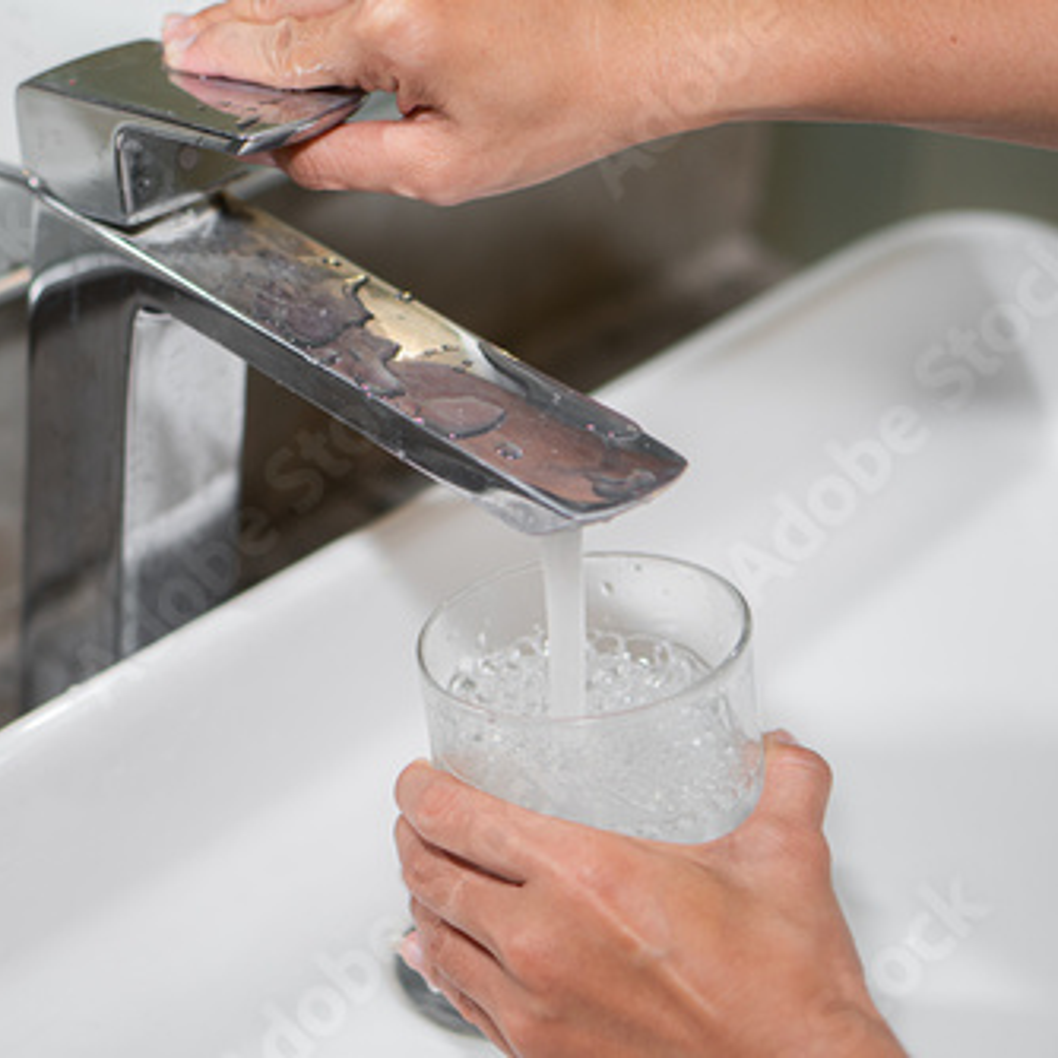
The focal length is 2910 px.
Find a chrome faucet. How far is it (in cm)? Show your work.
Location: (191, 346)
Opposite edges: (39, 258), (603, 517)
Apparent span = sqrt((603 - 39)^2 + (517 - 258)^2) = 621 px
True span: about 14.8 cm
Distance = focal length * true span / apparent span = 2910 * 14.8 / 621 = 69.4 cm
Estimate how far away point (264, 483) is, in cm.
92.0
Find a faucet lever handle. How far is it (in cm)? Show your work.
Location: (156, 131)
Opposite edges: (20, 140), (362, 102)
Apparent span = sqrt((362 - 20)^2 + (140 - 102)^2) = 344 px
True span: about 8.1 cm
Distance = focal length * true span / apparent span = 2910 * 8.1 / 344 = 68.5 cm
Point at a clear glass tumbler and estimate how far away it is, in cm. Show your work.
Location: (628, 711)
Opposite edges: (419, 663), (758, 730)
Apparent span = sqrt((758 - 419)^2 + (730 - 663)^2) = 346 px
True span: about 7.8 cm
Distance = focal length * true span / apparent span = 2910 * 7.8 / 346 = 65.6 cm
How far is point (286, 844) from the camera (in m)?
0.764
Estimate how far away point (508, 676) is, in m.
0.689
